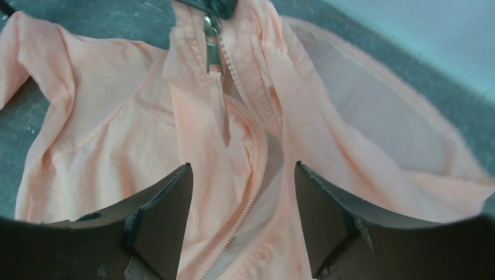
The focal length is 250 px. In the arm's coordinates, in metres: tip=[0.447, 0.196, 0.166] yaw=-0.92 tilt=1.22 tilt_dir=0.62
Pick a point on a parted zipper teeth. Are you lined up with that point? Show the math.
Parted zipper teeth: at (263, 175)
Spot straight below the gripper: (235, 196)
Error right in the image ≈ 0.032 m
Error up in the image ≈ 0.024 m
Image right, in the arm's axes = (cos(yaw), sin(yaw)) = (cos(-0.92), sin(-0.92)) = (0.606, -0.796)
Image up, in the arm's axes = (-sin(yaw), cos(yaw)) = (0.796, 0.606)
Move = error right · image right + error up · image up = 0.032 · (0.606, -0.796) + 0.024 · (0.796, 0.606) = (0.038, -0.011) m
Goal = tip + move = (0.447, 0.196) + (0.038, -0.011) = (0.485, 0.185) m
Distance to move = √(0.038² + (-0.011)²) = 0.040 m
Lined up (within 0.02 m)? 0.040 ≥ 0.02, so no
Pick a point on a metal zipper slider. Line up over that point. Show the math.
Metal zipper slider: at (212, 38)
Spot straight below the gripper: (235, 196)
Error right in the image ≈ -0.020 m
Error up in the image ≈ 0.063 m
Image right, in the arm's axes = (cos(yaw), sin(yaw)) = (cos(-0.92), sin(-0.92)) = (0.606, -0.796)
Image up, in the arm's axes = (-sin(yaw), cos(yaw)) = (0.796, 0.606)
Move = error right · image right + error up · image up = -0.020 · (0.606, -0.796) + 0.063 · (0.796, 0.606) = (0.038, 0.054) m
Goal = tip + move = (0.447, 0.196) + (0.038, 0.054) = (0.485, 0.250) m
Distance to move = √(0.038² + 0.054²) = 0.066 m
Lined up before moving (within 0.02 m)? 0.066 ≥ 0.02, so no
